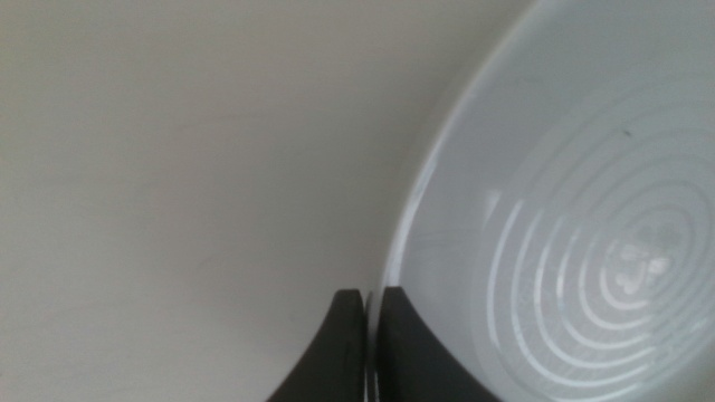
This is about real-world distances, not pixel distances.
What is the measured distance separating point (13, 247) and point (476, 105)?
0.13 metres

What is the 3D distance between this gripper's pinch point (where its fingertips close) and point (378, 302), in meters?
0.01

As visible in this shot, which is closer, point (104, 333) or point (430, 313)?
point (430, 313)

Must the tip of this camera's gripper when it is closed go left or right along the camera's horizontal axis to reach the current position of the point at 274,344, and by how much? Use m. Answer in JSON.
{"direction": "left", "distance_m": 0.031}

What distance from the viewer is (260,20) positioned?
131mm

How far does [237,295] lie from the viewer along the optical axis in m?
0.15

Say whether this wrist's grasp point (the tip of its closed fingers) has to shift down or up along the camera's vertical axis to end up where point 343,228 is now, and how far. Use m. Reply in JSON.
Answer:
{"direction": "up", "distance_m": 0.021}

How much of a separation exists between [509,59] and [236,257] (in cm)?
9.3

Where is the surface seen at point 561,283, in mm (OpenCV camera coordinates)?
(53, 22, 137)

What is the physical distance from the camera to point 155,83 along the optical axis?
13.3cm

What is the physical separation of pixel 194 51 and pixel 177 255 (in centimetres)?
5.7

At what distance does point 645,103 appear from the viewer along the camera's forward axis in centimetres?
12.7

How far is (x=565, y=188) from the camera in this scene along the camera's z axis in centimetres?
12.8

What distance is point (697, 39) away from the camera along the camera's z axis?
0.410 feet

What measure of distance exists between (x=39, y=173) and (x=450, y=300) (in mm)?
115

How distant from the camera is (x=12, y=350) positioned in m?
0.15

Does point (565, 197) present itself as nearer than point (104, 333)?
Yes

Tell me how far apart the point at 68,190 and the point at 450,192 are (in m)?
0.10

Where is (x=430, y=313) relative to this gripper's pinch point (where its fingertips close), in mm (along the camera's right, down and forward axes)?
(14, 0, 11)

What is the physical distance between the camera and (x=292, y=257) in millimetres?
151

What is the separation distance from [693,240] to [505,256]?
59 mm

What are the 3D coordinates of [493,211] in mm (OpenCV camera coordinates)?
(32, 2, 125)

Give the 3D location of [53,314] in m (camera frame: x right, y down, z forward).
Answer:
(-0.091, 0.033, 0.148)

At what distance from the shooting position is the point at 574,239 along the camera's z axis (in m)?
0.13
